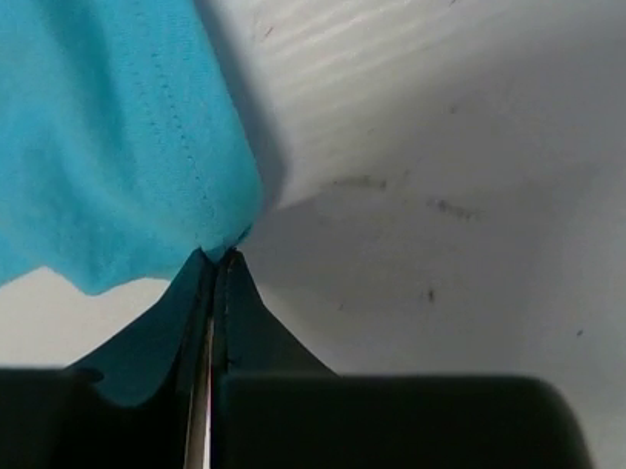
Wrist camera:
sensor-to-surface at (x=76, y=143) distance (centimetres): 14.1
the surface at (x=480, y=322) distance from viewpoint (centimetres): 15.5
distance camera to the surface at (x=74, y=357) (centimetres): 19.2
the surface at (x=594, y=360) depth from viewpoint (centimetres): 15.6
the surface at (x=293, y=80) camera distance (centimetres): 12.6
depth at the surface at (x=29, y=16) (centimetres): 12.4
camera range to the surface at (x=566, y=279) (centimetres): 14.4
